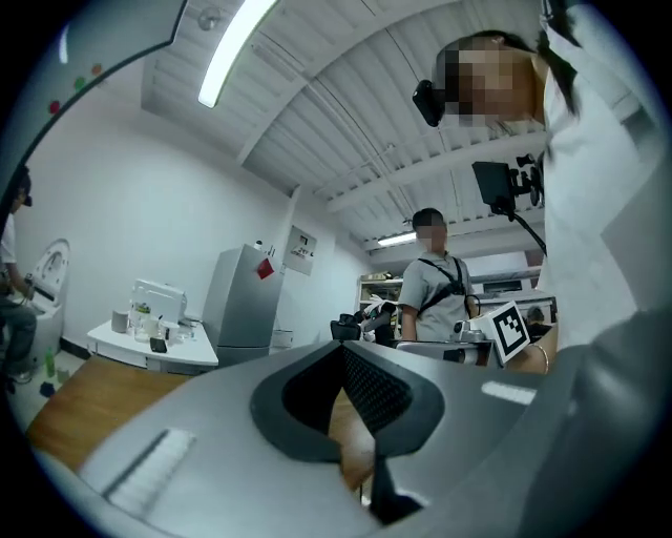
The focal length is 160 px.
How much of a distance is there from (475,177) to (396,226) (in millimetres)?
1724

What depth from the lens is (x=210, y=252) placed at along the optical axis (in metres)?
1.446

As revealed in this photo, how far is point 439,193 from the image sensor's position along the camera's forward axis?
6.922 ft

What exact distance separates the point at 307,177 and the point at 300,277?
151.8 centimetres

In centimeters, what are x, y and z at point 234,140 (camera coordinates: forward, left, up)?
(155.7, 137.1, 167.7)

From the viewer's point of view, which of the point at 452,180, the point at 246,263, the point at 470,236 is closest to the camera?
the point at 246,263

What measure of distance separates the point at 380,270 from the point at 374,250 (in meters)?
0.571

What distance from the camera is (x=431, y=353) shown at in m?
0.157

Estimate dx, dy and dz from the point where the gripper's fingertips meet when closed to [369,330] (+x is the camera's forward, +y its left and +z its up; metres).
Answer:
(1.257, -0.280, -0.537)

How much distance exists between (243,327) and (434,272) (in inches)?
56.74

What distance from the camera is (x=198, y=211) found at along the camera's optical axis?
53.70 inches

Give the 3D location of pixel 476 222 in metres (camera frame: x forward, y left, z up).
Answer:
(2.396, -2.646, 0.832)

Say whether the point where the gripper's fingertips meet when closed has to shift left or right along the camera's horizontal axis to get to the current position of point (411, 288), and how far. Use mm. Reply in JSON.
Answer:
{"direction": "right", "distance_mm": 395}

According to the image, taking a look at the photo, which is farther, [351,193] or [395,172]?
[351,193]

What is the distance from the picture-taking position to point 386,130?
4.563 feet

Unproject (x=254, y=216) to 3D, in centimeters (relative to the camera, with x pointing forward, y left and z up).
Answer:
(188.9, 108.4, 64.0)

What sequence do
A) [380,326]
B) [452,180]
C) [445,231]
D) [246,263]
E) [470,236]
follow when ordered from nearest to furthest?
1. [445,231]
2. [246,263]
3. [380,326]
4. [452,180]
5. [470,236]

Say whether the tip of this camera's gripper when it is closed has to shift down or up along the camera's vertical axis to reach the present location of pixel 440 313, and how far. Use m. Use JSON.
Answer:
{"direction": "down", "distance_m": 0.197}

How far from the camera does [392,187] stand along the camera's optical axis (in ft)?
6.214

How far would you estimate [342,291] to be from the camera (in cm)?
303.1

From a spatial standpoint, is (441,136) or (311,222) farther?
(311,222)

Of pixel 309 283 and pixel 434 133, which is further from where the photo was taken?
pixel 309 283

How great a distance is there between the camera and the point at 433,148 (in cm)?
145.9

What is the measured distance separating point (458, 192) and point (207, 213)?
340.8 centimetres

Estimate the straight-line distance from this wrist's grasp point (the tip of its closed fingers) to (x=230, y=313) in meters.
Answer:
1.304

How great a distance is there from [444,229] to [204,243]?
217.5 cm

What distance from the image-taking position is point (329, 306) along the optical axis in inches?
98.94
